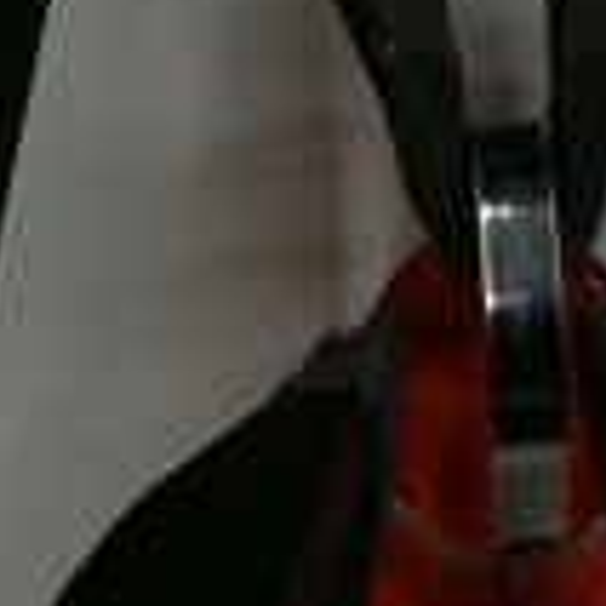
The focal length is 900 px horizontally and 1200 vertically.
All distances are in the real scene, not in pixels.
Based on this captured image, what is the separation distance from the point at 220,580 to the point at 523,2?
22.2 centimetres

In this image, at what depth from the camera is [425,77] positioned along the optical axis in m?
0.155

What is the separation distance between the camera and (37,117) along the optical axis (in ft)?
0.922

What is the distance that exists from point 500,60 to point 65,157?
129mm

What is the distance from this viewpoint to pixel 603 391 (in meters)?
0.124

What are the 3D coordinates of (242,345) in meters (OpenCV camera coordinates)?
(-0.014, 0.008, 0.232)

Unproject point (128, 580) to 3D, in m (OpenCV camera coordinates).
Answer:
(-0.014, 0.018, 0.080)

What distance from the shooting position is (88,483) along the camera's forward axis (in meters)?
0.223

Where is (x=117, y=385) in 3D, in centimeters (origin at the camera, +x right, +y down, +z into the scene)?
(-4.5, 1.5, 23.3)

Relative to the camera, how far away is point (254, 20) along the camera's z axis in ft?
0.935

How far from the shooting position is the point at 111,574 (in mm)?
81

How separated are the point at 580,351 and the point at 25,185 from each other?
18.3cm

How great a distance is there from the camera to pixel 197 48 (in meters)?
0.283

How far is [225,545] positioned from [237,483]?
0.010 m

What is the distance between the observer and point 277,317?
0.234 meters

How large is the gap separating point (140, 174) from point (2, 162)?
0.043 metres

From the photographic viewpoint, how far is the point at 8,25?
30.2 centimetres
